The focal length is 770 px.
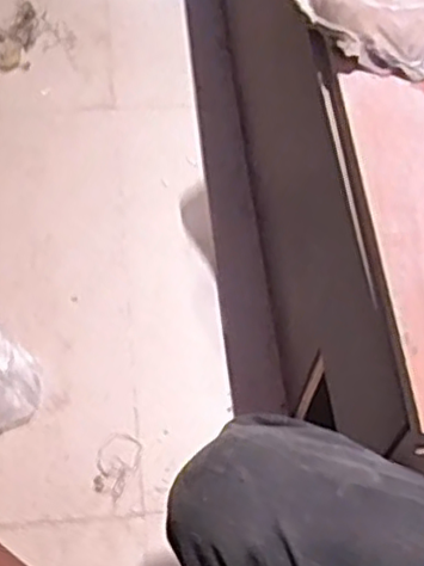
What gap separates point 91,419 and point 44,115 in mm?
469

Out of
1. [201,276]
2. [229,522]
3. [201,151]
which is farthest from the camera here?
[201,151]

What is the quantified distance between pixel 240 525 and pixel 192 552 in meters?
0.045

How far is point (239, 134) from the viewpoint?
110.0cm

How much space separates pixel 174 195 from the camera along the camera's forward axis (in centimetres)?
105.2

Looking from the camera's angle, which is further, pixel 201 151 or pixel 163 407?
pixel 201 151

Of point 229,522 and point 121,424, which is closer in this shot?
point 229,522

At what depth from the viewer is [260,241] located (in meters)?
1.013

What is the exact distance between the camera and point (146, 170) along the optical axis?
106.0cm

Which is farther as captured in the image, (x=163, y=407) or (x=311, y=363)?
(x=163, y=407)

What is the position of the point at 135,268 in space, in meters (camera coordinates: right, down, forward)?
(-0.098, -0.018, 0.986)

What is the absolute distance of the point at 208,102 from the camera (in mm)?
1153

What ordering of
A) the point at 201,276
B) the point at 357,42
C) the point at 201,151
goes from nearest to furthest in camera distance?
the point at 357,42, the point at 201,276, the point at 201,151

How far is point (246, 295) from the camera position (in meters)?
0.971

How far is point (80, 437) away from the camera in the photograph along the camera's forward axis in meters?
0.839

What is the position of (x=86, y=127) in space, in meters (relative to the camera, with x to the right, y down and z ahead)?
(-0.178, -0.218, 1.105)

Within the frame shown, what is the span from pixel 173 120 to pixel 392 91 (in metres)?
0.489

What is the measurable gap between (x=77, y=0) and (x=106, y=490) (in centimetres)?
82.8

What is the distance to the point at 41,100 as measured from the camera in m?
1.114

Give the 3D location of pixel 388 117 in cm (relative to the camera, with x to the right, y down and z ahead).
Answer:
(14.7, -13.6, 66.2)

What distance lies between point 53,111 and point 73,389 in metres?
0.434

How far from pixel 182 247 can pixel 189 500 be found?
54.6cm

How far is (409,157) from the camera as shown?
0.640 meters
